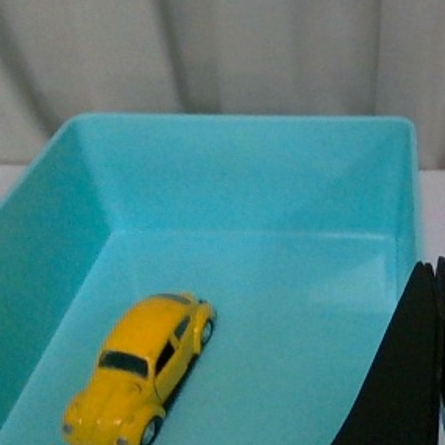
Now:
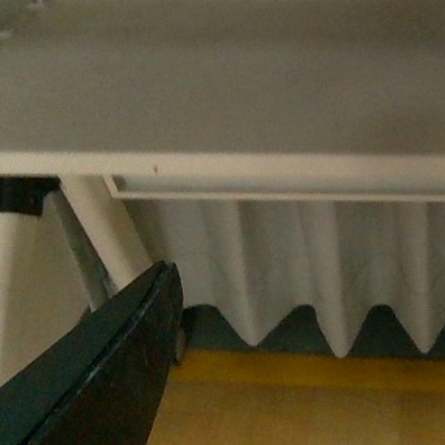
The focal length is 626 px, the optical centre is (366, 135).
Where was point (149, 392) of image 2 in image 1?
on the gripper
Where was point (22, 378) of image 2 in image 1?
on the gripper
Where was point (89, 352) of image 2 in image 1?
on the gripper
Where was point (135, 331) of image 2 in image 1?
on the gripper
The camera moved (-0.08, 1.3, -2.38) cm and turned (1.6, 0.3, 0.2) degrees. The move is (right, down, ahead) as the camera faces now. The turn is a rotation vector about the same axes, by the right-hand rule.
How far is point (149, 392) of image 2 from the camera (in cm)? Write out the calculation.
In image 1: it moves with the camera, so can't triangulate
Estimated depth ≈ 8.8 cm
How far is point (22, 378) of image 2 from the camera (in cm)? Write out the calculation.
In image 1: it moves with the camera, so can't triangulate
Estimated depth ≈ 7.2 cm
